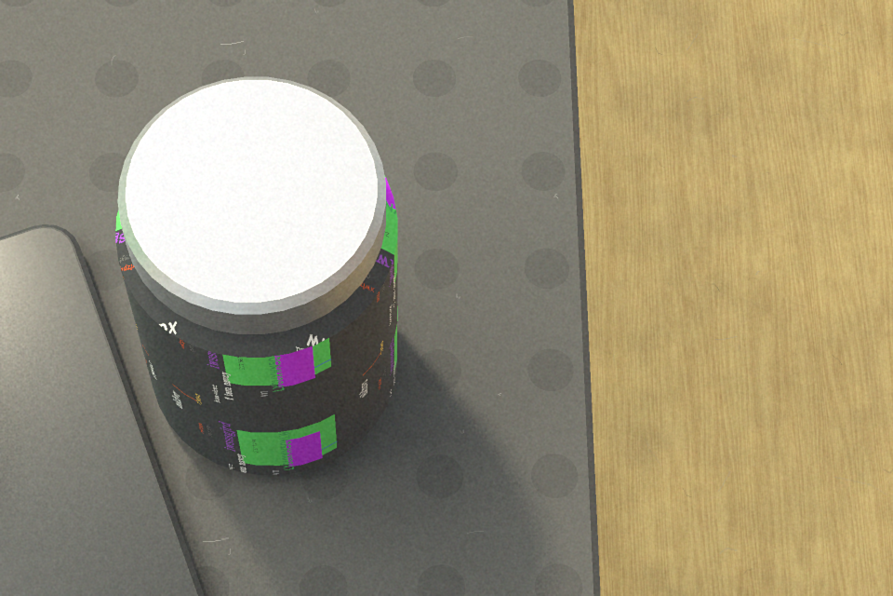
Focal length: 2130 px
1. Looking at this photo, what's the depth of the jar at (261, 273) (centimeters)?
Estimated at 47 cm.
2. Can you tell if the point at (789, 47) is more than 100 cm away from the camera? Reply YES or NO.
YES
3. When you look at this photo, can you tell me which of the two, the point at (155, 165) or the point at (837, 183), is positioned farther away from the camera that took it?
The point at (837, 183) is more distant.
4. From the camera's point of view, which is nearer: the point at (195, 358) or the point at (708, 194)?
Closer: the point at (195, 358)
